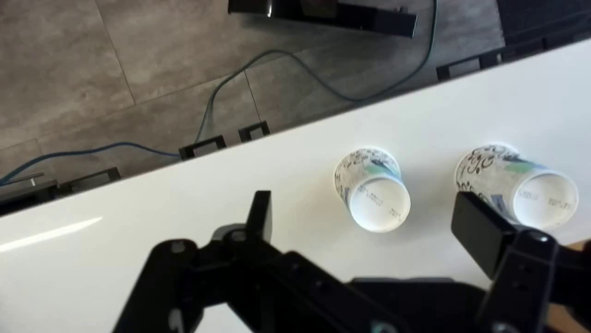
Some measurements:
[request] Is the spot at pixel 317,295 more in the foreground than the bench at 300,185? (Y/N)
[reply] Y
[request] Is the spot at pixel 315,176 more in the foreground than the spot at pixel 218,15? (Y/N)
[reply] Y
[request] Is the spot at pixel 377,192 more in the foreground than the spot at pixel 229,60? (Y/N)
[reply] Y
